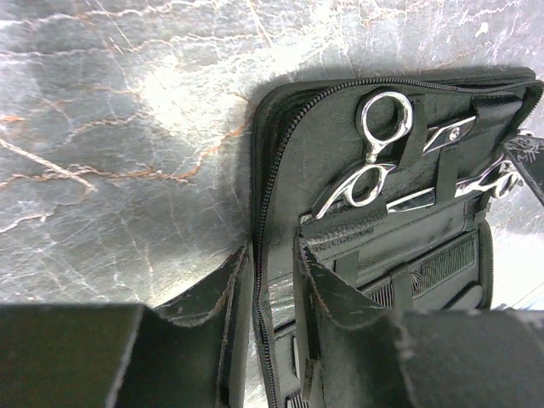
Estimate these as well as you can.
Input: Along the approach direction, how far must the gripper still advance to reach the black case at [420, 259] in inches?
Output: 1.7 inches
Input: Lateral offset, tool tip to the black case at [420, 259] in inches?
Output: Right: 4.2 inches
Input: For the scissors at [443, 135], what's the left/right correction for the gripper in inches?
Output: Right: 3.8 inches
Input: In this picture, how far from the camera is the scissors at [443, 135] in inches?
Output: 7.4 inches
